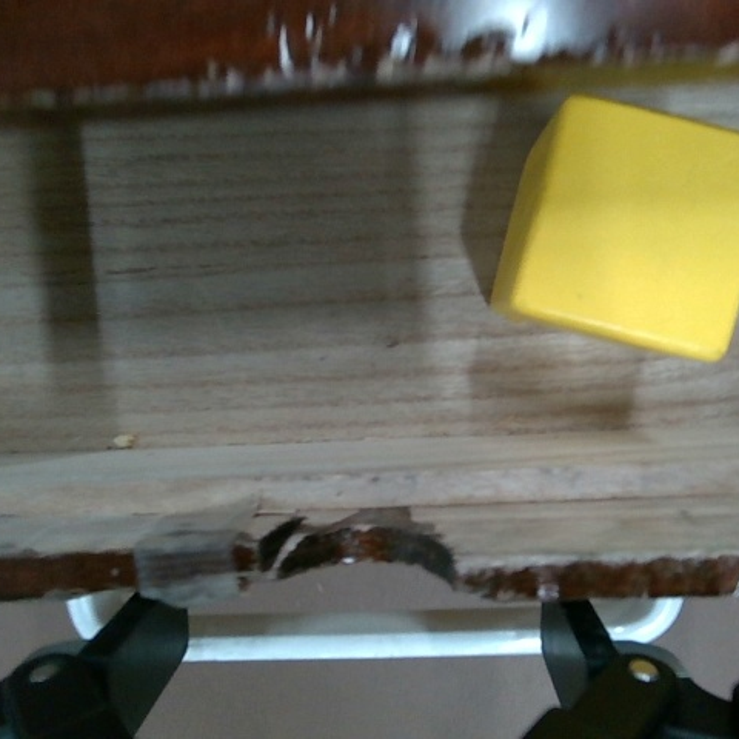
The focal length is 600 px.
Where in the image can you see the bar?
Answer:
column 370, row 635
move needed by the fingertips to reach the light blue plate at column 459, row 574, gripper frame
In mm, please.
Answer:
No light blue plate visible.
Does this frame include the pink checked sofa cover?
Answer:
No.
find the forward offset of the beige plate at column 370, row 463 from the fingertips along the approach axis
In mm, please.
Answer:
Not visible.
